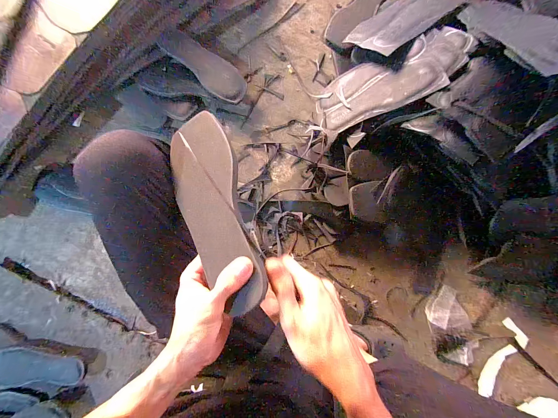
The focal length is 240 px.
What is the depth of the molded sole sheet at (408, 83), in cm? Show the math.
Opposite edges: (317, 116), (476, 41)
True span ≈ 39.7 cm
Span in the image = sqrt((476 - 317)^2 + (116 - 41)^2) = 176 px
Distance = focal length * true span / span in the image = 240 * 39.7 / 176 = 54.1 cm
